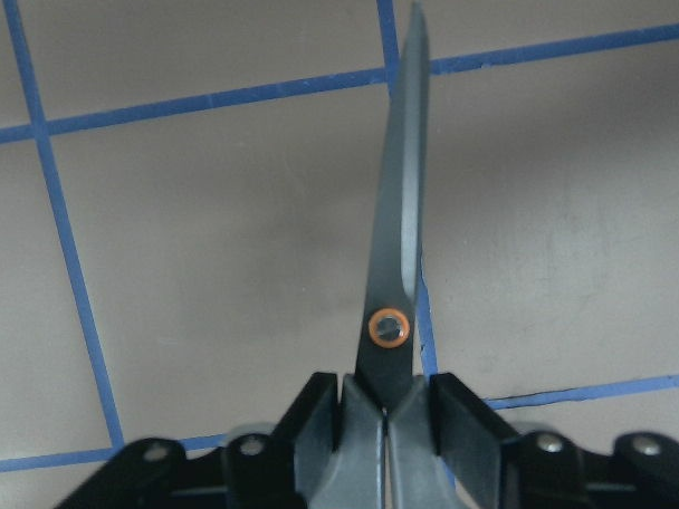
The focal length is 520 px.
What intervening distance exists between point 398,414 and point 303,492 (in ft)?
0.161

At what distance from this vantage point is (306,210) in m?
0.355

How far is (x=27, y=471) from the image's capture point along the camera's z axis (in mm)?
391

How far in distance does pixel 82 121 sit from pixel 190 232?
0.104 metres

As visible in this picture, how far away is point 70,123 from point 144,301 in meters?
0.132

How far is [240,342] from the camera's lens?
371 mm

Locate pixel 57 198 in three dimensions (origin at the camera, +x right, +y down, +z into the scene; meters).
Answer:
(-0.196, -0.039, 0.359)

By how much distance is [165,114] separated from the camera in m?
0.347

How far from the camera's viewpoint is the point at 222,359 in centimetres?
37.3

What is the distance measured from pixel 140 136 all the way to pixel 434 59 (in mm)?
204

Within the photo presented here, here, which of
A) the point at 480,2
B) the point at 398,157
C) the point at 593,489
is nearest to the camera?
the point at 593,489

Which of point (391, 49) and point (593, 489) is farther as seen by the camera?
point (391, 49)

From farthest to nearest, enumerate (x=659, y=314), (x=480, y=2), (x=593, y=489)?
(x=659, y=314), (x=480, y=2), (x=593, y=489)

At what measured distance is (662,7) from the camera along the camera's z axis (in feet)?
1.079

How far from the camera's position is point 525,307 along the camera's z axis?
361 mm

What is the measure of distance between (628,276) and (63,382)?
1.346 feet

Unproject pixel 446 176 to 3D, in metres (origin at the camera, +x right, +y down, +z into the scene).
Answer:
(0.072, -0.053, 0.349)

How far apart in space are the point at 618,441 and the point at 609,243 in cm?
28.1

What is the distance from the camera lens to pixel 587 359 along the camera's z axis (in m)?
0.366

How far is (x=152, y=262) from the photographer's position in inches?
14.32

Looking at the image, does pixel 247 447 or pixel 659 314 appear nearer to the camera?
pixel 247 447

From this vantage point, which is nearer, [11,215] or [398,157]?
[398,157]

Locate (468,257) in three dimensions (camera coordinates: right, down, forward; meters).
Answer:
(0.089, 0.002, 0.357)
